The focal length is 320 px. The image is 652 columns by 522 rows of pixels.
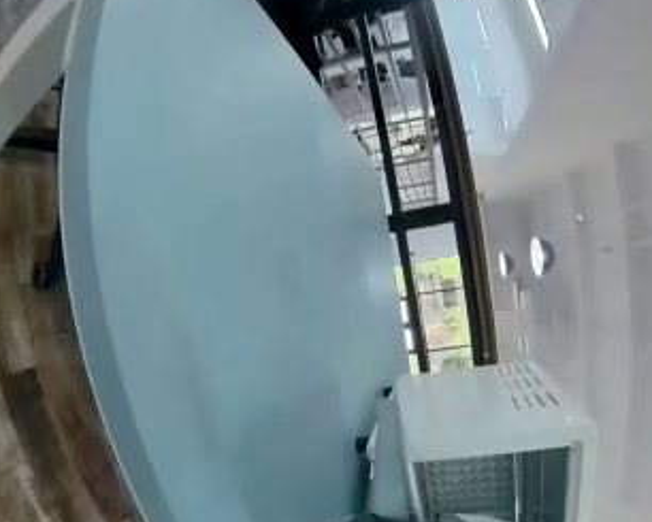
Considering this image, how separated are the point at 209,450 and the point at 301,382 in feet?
0.399

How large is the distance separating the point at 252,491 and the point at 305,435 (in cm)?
8.6

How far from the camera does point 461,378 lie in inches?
17.74

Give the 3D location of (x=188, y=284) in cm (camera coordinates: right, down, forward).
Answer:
(-7.9, 1.1, 19.0)

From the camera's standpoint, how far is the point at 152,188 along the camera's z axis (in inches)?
7.13

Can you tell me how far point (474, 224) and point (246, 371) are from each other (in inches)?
33.60

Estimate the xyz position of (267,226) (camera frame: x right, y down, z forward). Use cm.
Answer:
(-5.0, -2.9, 28.9)

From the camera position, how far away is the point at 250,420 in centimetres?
20.0

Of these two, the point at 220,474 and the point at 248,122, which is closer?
the point at 220,474

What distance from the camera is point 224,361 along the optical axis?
0.650 ft

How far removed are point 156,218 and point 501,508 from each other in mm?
724

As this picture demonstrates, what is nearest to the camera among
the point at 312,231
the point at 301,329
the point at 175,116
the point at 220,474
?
the point at 220,474

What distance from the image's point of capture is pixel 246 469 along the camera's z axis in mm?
178

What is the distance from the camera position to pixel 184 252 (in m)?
0.194

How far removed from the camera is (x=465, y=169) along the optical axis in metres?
0.912

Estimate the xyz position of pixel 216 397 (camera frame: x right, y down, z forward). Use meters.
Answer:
(-0.068, 0.077, 0.181)

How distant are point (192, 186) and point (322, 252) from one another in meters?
0.200

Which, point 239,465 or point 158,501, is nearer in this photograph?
point 158,501

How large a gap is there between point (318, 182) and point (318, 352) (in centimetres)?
21.7

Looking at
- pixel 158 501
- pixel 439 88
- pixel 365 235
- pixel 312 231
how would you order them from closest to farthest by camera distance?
pixel 158 501
pixel 312 231
pixel 365 235
pixel 439 88

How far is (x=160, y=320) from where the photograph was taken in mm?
164

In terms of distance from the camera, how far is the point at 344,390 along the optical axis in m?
0.355

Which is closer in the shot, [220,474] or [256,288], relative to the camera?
[220,474]
